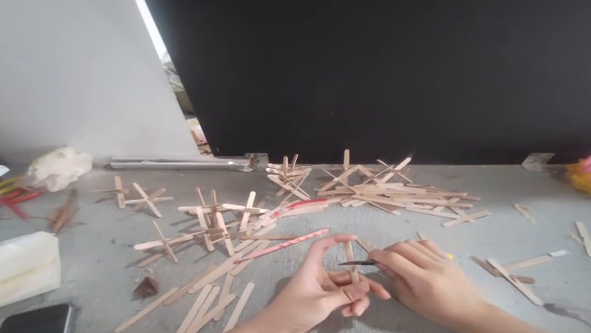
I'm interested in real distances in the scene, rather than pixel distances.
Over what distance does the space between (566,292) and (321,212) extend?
1.208 ft

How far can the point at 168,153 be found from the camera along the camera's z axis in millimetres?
648

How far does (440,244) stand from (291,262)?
230mm

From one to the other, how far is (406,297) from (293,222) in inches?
9.45

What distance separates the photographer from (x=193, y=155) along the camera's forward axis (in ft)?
2.103

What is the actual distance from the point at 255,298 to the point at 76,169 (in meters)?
0.542

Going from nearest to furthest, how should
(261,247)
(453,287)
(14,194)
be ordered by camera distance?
1. (453,287)
2. (261,247)
3. (14,194)

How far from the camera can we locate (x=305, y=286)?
28.3cm

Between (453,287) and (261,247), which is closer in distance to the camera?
(453,287)

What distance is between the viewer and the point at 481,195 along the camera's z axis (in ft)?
1.718

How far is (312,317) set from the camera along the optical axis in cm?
25.6

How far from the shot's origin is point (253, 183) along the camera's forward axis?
1.999ft

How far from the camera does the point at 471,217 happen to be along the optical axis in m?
0.467

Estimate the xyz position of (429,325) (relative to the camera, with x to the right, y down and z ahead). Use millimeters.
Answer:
(159, 244, 287)

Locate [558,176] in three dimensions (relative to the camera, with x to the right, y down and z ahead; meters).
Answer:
(0.515, 0.027, 0.568)

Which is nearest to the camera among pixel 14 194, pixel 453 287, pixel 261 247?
pixel 453 287

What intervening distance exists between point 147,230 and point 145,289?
0.485 ft

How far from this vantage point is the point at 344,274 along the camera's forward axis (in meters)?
0.308

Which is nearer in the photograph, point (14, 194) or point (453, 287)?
point (453, 287)

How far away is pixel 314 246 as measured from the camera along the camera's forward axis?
323 millimetres

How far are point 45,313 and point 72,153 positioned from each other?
404 mm

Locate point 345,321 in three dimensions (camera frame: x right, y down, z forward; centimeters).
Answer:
(6.0, 24.5, 30.0)
